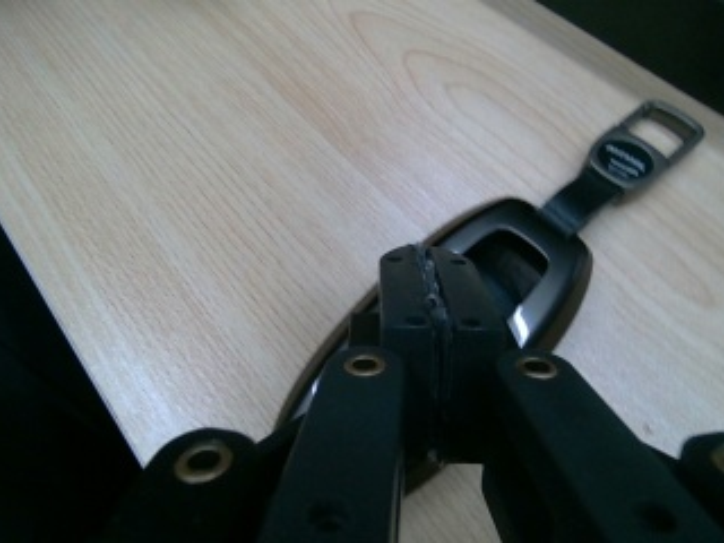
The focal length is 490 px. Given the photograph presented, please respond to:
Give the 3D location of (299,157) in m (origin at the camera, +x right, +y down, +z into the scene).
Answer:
(-0.019, -0.035, 0.153)

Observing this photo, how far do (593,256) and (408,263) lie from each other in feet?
0.214

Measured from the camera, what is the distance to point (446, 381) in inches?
3.07

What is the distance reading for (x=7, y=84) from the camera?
0.569 feet

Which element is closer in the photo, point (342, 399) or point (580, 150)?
point (342, 399)

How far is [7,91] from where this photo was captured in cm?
17.2

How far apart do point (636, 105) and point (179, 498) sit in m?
0.171

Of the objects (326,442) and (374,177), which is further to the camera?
(374,177)

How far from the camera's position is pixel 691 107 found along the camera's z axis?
0.511ft

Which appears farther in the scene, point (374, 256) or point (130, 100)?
point (130, 100)

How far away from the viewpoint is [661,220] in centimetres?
13.7

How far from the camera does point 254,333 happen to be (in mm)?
127

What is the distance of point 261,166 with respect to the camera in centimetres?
15.2

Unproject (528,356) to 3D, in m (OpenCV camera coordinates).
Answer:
(0.025, 0.013, 0.073)

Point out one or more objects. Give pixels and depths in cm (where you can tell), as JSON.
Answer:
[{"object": "fob", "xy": [541, 272], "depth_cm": 10.8}, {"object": "strap ring", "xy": [641, 141]}]

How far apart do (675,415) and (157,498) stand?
11.3cm

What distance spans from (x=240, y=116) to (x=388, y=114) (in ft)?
0.158

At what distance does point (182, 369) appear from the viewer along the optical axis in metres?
0.123
